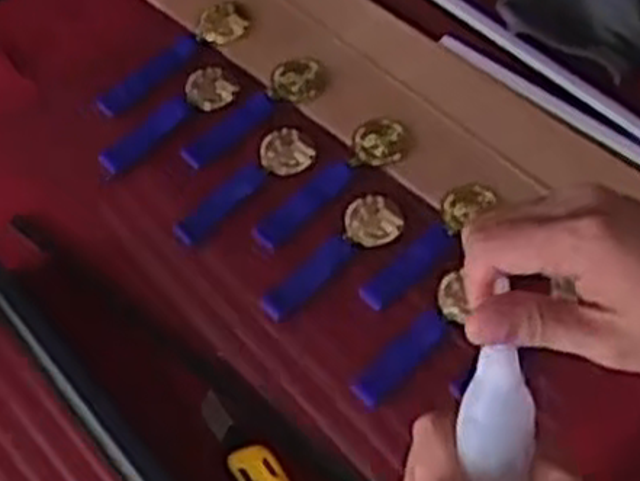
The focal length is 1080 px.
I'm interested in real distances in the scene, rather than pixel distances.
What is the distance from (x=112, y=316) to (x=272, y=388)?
138 mm

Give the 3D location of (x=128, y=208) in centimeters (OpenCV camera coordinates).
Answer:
(-16.5, -2.7, 92.3)

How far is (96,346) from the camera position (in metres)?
0.836

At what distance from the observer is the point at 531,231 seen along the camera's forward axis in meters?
0.447

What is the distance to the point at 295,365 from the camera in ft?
2.760

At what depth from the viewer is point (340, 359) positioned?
0.845 m

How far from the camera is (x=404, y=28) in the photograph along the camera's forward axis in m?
1.037

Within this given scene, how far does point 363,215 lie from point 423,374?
0.155 meters

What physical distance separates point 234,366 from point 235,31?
0.363 metres

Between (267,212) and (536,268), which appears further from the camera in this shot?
(267,212)

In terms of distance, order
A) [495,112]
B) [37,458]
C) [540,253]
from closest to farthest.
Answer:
[540,253], [37,458], [495,112]

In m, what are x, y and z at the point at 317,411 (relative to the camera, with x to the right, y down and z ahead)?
(-0.003, 0.127, 0.822)

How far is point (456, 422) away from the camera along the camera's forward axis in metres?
0.487

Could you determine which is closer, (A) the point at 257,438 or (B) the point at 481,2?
(A) the point at 257,438

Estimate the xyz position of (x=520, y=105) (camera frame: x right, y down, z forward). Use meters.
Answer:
(0.180, -0.122, 0.990)

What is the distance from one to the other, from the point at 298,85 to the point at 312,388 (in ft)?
1.021

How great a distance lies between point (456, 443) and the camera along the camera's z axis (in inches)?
18.95

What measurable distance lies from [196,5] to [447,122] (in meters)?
0.285

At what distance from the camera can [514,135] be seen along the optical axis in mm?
976

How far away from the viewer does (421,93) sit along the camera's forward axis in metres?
0.994

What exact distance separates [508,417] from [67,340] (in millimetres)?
444

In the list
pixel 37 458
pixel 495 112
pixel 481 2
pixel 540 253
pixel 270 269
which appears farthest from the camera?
pixel 481 2

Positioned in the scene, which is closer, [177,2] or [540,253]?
[540,253]
